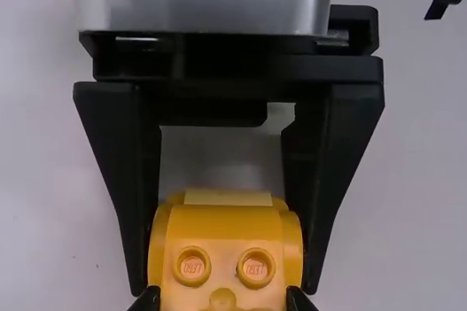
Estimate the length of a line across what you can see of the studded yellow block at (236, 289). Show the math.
Real size ≈ 3.2 cm
Endpoints: (160, 289), (285, 289)
Apparent size = 285 − 160 = 125 px
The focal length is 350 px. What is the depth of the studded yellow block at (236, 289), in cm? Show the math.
Depth = focal length × real size ÷ apparent size = 350 × 3.2 ÷ 125 = 9.0 cm
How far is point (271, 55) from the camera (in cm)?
10.6
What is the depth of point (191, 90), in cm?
11.3
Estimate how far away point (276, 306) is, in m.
0.09
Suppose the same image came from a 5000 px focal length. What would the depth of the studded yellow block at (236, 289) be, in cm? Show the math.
Depth = focal length × real size ÷ apparent size = 5000 × 3.2 ÷ 125 = 128.0 cm
